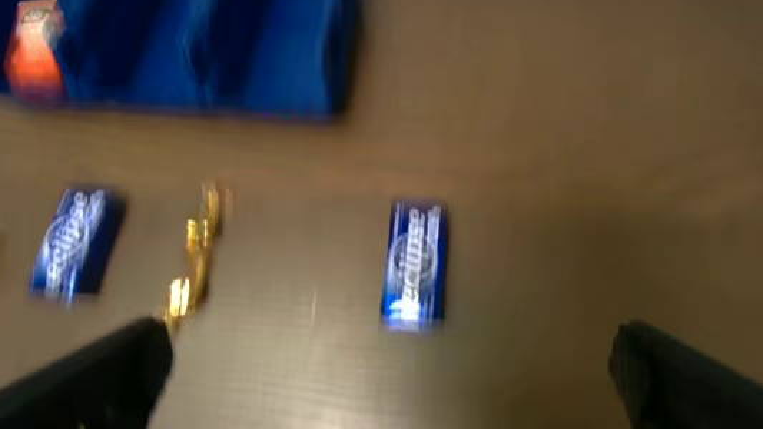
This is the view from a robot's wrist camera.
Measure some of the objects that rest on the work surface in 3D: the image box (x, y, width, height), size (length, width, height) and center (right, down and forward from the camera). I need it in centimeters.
- blue candy packet: [30, 187, 95, 113], [7.8, 4.0, 2.5], [-21.3, 2.1, 34.4] cm

